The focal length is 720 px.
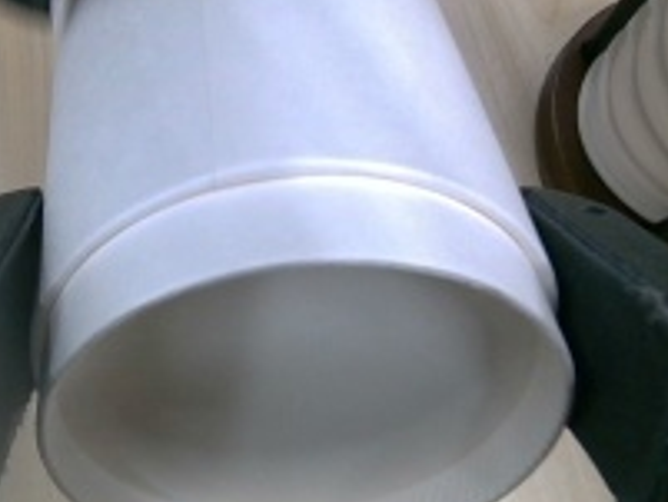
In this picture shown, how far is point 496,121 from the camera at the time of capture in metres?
0.258

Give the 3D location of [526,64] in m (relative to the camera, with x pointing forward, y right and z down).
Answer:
(0.263, 0.066, -0.066)

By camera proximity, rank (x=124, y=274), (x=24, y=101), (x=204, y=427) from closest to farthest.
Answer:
(x=124, y=274), (x=204, y=427), (x=24, y=101)

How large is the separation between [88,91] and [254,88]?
24 mm

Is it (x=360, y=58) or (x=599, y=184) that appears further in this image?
(x=599, y=184)

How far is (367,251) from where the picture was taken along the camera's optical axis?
68 mm

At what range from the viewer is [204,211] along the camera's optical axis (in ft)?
0.227

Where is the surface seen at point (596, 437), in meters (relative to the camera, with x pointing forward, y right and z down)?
(0.091, 0.029, 0.021)

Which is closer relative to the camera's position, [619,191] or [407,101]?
[407,101]

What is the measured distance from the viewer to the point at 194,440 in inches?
3.58

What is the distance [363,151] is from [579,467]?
0.621 feet

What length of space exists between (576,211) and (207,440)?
0.180 feet

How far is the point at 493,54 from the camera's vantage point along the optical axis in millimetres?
263

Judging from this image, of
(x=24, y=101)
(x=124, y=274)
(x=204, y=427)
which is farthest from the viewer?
(x=24, y=101)

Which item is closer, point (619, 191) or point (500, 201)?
point (500, 201)

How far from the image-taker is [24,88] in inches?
9.29

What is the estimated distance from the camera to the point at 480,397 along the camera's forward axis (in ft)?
0.306

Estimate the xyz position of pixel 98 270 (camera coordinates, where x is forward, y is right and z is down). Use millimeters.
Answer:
(71, -24, 2)

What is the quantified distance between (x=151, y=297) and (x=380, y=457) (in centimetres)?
4.2

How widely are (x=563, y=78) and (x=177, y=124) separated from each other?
0.204 m

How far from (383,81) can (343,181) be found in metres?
0.017

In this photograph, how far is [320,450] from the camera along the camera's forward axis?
0.094m

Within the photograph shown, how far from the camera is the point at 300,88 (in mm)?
77
